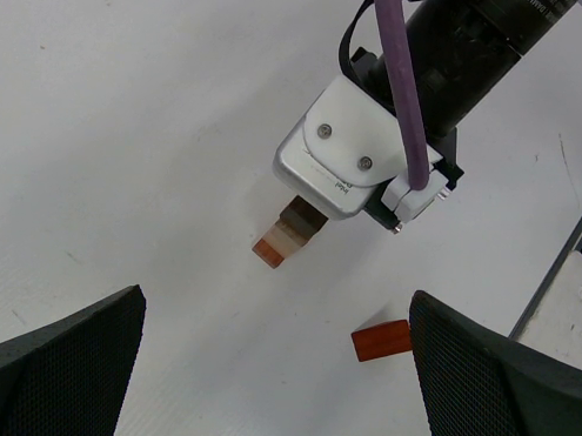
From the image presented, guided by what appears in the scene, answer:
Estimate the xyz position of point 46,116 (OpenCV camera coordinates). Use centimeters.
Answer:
(-22.8, -9.4, 43.2)

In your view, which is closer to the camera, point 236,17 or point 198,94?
point 198,94

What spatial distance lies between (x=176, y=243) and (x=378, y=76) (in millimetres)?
261

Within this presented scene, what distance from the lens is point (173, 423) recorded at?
15.23 inches

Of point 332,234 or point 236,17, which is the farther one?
point 236,17

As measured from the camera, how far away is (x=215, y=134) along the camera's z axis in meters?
0.472

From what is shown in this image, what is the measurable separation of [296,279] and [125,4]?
1.098ft

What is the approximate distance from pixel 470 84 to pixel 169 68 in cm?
34.0

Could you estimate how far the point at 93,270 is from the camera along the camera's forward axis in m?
0.405

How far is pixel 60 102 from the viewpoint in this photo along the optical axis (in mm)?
439

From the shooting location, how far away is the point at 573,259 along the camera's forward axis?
0.543 meters

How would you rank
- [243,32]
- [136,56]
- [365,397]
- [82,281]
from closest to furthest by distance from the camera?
1. [82,281]
2. [365,397]
3. [136,56]
4. [243,32]

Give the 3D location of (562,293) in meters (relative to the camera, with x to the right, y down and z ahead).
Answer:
(0.317, 0.088, 0.527)

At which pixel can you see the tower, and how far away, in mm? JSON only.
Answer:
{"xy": [292, 232], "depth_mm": 373}

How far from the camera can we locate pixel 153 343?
40.1 centimetres

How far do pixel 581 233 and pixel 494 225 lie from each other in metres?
0.129

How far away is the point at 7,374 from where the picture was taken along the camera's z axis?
0.078 meters

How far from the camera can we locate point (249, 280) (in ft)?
1.442
